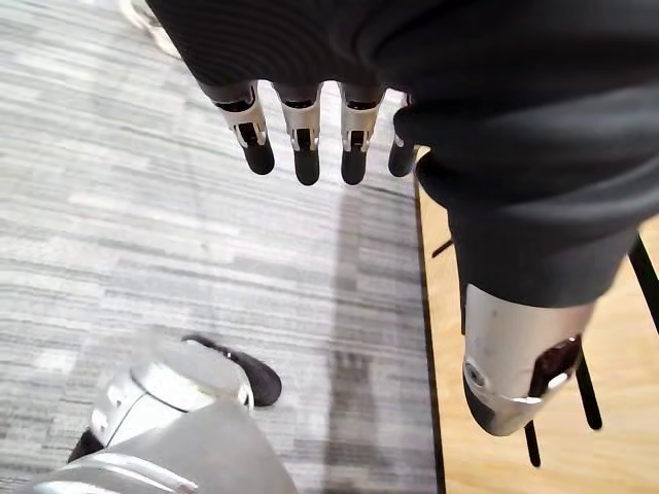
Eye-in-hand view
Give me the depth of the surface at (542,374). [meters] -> Approx. 0.080 m.
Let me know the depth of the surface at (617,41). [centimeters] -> Approx. 3.6 cm.
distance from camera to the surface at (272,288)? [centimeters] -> Approx. 59.0 cm.
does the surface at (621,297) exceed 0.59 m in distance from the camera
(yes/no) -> No.
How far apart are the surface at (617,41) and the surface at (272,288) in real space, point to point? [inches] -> Approx. 23.0 in.
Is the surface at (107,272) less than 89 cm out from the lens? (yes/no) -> Yes.
